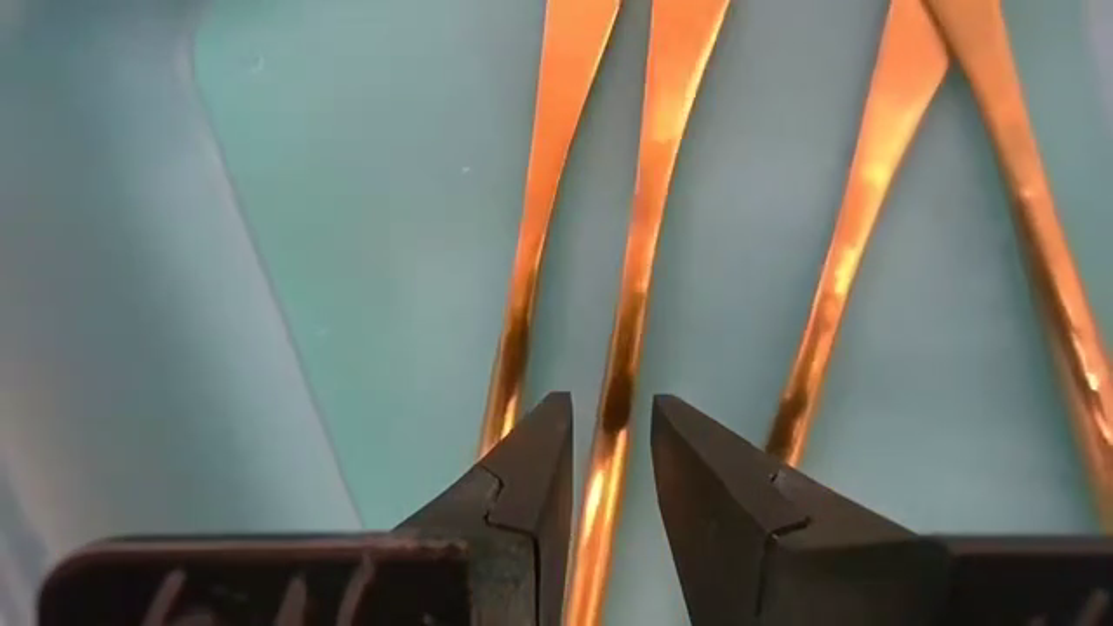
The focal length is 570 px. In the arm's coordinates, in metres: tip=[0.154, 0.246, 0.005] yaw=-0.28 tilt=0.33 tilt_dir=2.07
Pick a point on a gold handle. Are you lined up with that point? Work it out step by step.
Gold handle: pixel (613, 426)
Spot straight below the gripper: (619, 404)
Offset right in the picture: about -0.001 m
Offset up in the picture: about -0.004 m
Picture right, in the arm's axes = (cos(yaw), sin(yaw)) = (cos(-0.28), sin(-0.28)) = (0.961, -0.276)
Picture up, in the arm's axes = (-sin(yaw), cos(yaw)) = (0.276, 0.961)
Move = offset right * picture right + offset up * picture up = -0.001 * (0.961, -0.276) + (-0.004) * (0.276, 0.961) = (-0.002, -0.004) m
New position = tip + move = (0.154, 0.246) + (-0.002, -0.004) = (0.152, 0.242) m
Distance to move = sqrt((-0.002)^2 + (-0.004)^2) = 0.004 m
Lined up (within 0.02 m)? 0.004 < 0.02, so yes
